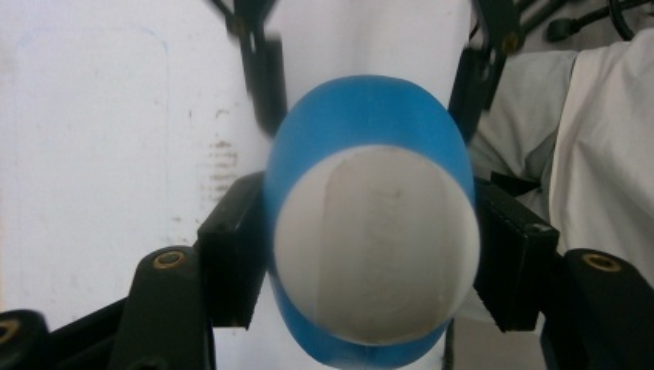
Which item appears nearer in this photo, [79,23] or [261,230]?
[261,230]

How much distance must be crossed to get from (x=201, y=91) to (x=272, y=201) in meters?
0.31

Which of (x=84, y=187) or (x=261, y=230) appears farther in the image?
(x=84, y=187)

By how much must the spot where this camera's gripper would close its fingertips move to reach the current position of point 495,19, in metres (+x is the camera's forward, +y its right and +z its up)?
(0.001, 0.048, 0.065)

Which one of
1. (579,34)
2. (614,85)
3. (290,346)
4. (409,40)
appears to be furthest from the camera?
(579,34)

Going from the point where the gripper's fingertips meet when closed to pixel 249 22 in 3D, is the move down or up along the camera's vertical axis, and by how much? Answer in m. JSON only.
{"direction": "up", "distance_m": 0.067}

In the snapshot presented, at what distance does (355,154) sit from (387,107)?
23 mm

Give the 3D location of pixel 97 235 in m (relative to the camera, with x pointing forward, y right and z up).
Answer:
(0.371, -0.256, -0.056)

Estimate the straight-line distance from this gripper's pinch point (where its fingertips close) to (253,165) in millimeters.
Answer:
250

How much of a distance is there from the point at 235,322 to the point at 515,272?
2.59 inches

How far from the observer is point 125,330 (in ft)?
0.18

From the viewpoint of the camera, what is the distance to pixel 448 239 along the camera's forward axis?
0.226 ft

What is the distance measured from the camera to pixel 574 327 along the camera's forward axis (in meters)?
0.06

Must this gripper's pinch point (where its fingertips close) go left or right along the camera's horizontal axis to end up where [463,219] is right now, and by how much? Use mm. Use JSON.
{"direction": "right", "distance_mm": 19}

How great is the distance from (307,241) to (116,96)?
38.0cm

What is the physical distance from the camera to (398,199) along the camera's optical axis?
0.07 m

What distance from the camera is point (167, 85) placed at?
35.1 cm

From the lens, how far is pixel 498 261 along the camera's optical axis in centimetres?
8.2

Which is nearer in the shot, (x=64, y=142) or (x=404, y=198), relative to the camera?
(x=404, y=198)

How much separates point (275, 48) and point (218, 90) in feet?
0.80

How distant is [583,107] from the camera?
1.308 feet

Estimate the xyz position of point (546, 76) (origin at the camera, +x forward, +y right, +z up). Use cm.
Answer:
(42.0, 27.7, 13.8)

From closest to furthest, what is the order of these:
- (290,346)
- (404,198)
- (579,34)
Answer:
(404,198)
(290,346)
(579,34)

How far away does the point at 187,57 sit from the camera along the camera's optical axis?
347mm

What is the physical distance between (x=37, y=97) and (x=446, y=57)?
0.44 metres

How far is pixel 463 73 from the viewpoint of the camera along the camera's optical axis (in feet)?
0.38

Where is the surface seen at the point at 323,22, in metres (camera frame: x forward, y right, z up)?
(0.331, -0.004, 0.162)
